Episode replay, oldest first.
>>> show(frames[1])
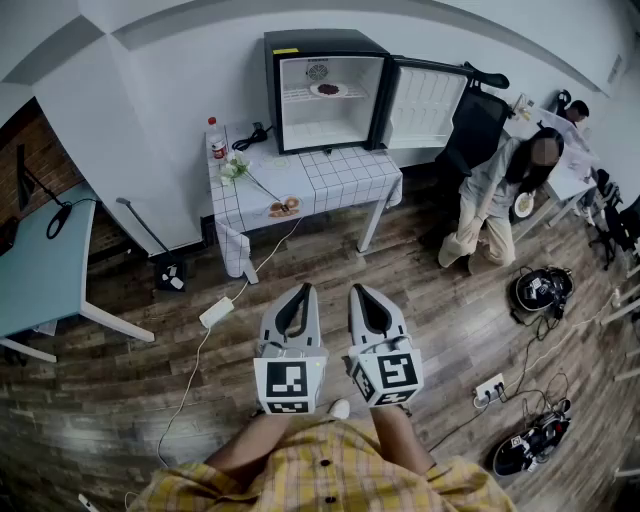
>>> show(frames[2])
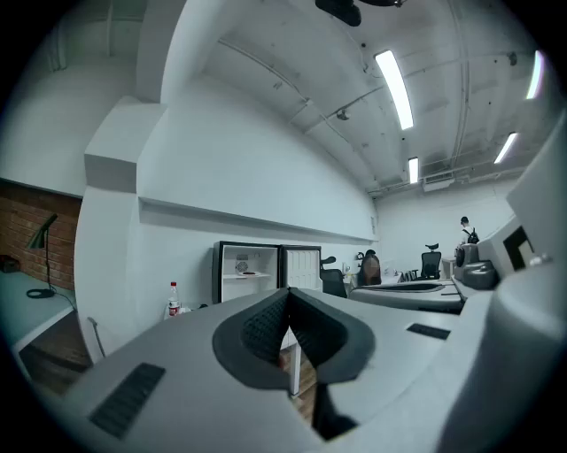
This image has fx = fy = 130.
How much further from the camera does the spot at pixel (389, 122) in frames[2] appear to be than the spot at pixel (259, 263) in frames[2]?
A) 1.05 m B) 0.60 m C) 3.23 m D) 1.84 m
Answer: B
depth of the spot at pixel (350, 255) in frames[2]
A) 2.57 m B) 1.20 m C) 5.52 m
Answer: A
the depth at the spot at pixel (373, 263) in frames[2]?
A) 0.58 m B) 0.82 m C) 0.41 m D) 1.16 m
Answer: D
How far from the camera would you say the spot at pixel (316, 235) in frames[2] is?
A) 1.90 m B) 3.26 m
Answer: A
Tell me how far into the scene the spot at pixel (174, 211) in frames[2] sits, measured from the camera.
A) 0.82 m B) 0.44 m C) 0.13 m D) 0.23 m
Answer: A
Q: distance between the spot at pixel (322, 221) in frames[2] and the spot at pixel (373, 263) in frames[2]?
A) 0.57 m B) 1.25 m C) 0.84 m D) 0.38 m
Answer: C
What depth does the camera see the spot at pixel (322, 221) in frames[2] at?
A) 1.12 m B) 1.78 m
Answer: B
